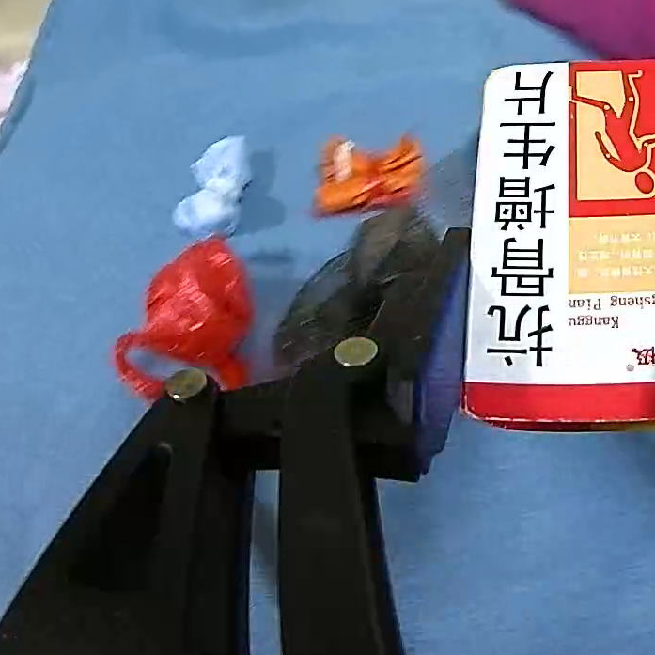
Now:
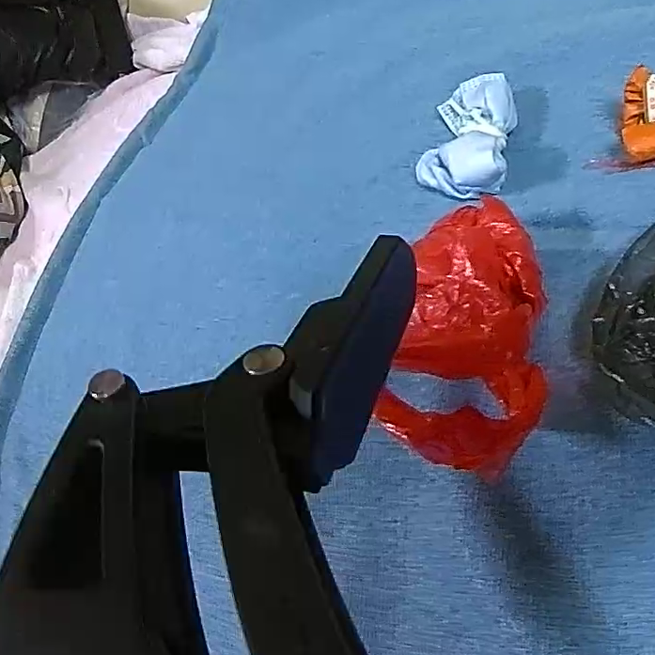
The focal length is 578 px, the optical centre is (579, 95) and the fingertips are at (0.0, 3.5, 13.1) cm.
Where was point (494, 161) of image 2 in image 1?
[225, 209]
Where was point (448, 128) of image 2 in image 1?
[197, 182]
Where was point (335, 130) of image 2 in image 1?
[119, 179]
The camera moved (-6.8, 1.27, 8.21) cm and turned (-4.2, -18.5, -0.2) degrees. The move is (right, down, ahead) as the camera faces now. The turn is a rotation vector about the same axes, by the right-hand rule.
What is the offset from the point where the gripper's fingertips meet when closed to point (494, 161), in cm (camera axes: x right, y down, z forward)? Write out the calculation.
In image 1: (225, 209)
Lens distortion: too large to triangulate
Depth by eye ≈ 26.9 cm
Right of the camera = (x − centre x) × depth ÷ focal length = (494 − 579) × 26.9 ÷ 578 = -4.0 cm
Down from the camera = (y − centre y) × depth ÷ focal length = (161 − 95) × 26.9 ÷ 578 = 3.1 cm
Offset = (right, down, depth) − fingertips = (-4.0, 3.1, 26.9) − (0.0, 3.5, 13.1) = (-4.0, -0.4, 13.8) cm
Would the fingertips close on that exact spot? no
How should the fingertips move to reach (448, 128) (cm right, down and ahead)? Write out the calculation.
In image 1: (197, 182)
Lens distortion: too large to triangulate
Depth by eye ≈ 33.2 cm
Right of the camera ≈ -7.7 cm
Down from the camera ≈ 1.9 cm
Offset = (right, down, depth) − fingertips = (-7.7, 1.9, 33.2) − (0.0, 3.5, 13.1) = (-7.7, -1.6, 20.1) cm
Would the fingertips close on that exact spot? no
